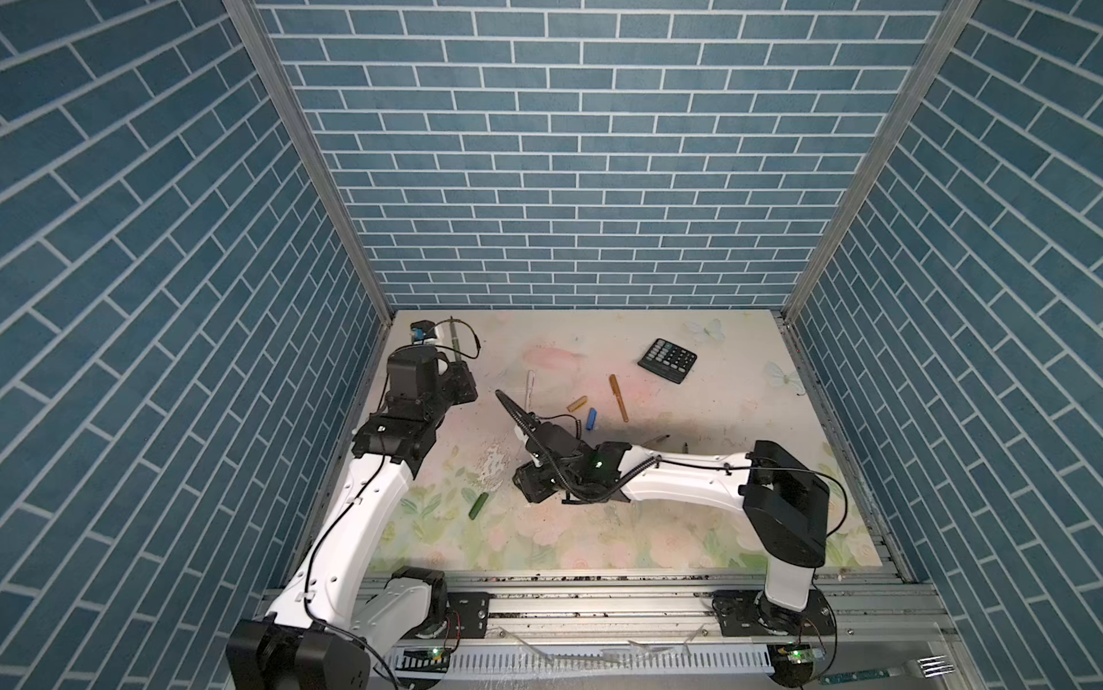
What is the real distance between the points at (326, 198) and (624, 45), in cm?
71.0
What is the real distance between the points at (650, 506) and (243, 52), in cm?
112.8
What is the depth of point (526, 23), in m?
0.735
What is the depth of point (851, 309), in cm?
100.7
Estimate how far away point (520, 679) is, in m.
0.696
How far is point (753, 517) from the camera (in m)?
0.460
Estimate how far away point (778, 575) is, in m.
0.589
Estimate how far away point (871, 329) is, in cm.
93.9
